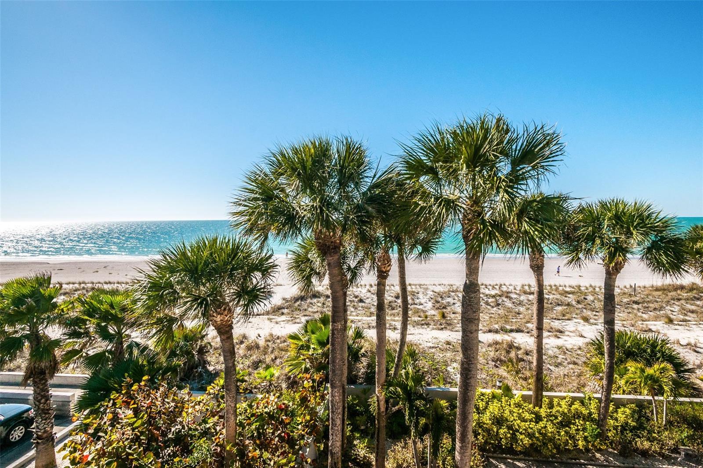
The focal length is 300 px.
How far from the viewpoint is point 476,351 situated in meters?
4.85

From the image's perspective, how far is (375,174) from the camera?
5.60 meters

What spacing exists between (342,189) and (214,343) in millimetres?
13260

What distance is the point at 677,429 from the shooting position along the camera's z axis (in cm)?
711

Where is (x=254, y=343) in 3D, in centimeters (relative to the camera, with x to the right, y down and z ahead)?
(-451, 505, 1408)

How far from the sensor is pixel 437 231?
5.05m

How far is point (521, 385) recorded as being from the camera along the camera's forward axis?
989 centimetres

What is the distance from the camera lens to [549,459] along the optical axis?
22.7 ft

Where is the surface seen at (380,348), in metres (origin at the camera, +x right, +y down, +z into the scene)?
(0.64, 2.49, 6.61)

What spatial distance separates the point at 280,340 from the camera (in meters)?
14.6

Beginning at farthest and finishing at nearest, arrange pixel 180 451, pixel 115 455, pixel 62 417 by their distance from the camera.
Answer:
pixel 62 417 → pixel 180 451 → pixel 115 455

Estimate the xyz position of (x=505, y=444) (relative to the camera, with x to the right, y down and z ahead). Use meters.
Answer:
(3.47, 4.73, 6.82)

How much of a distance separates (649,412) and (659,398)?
1.85ft

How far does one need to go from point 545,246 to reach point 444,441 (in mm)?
5110

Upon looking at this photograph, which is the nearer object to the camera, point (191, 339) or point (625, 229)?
point (625, 229)

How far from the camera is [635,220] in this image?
6.23m

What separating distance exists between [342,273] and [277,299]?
20.0 meters

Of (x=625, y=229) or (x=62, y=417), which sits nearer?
(x=625, y=229)

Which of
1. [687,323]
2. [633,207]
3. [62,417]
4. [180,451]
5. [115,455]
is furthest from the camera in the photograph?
[687,323]

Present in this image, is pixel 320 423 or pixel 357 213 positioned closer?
pixel 357 213

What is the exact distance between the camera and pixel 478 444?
708 cm

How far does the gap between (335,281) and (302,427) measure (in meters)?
3.04

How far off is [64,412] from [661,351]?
17.1 metres
